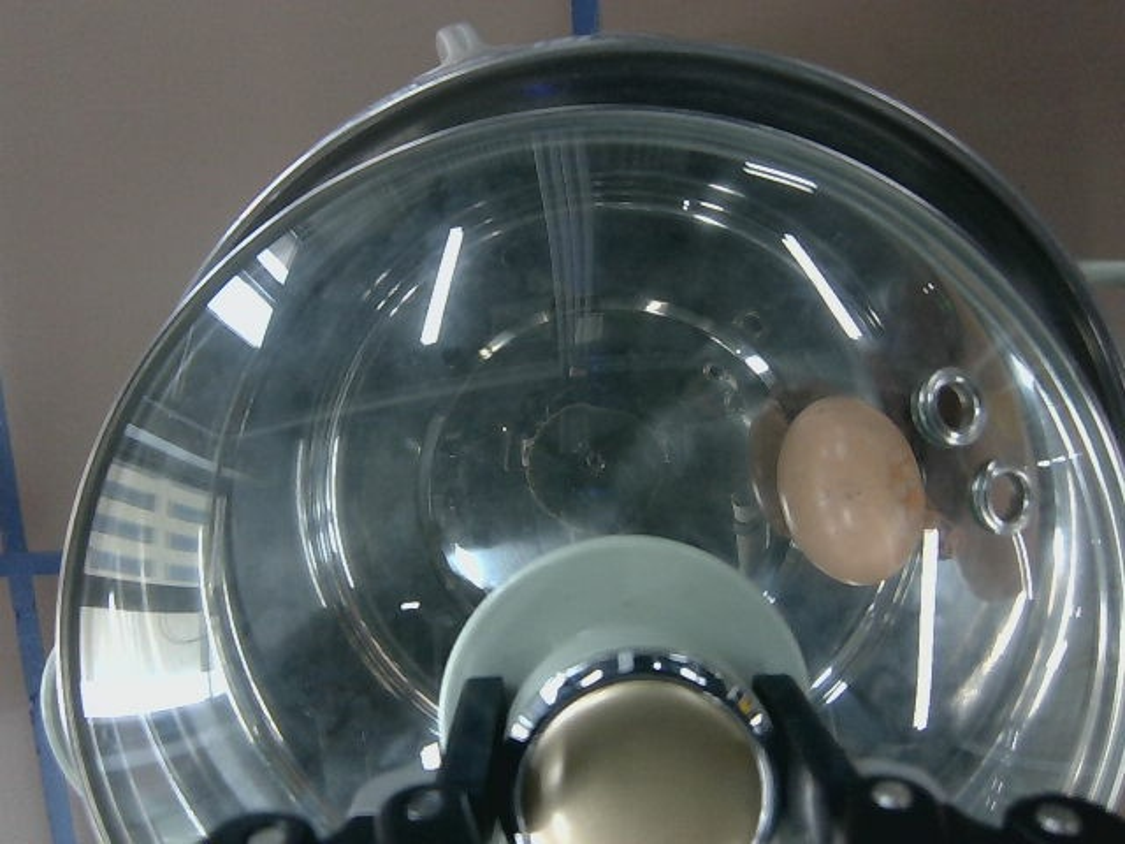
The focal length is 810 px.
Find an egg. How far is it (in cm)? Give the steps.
Pixel: (849, 479)
Edge pixels: (829, 397), (871, 582)
Apparent span = √((871 − 829)² + (582 − 397)²) = 190 px
Real span ≈ 5.7 cm
Depth = focal length × real span ÷ apparent span = 810 × 5.7 ÷ 190 = 24.3 cm
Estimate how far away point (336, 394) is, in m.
0.230
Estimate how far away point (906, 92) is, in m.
0.295
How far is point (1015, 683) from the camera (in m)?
0.203
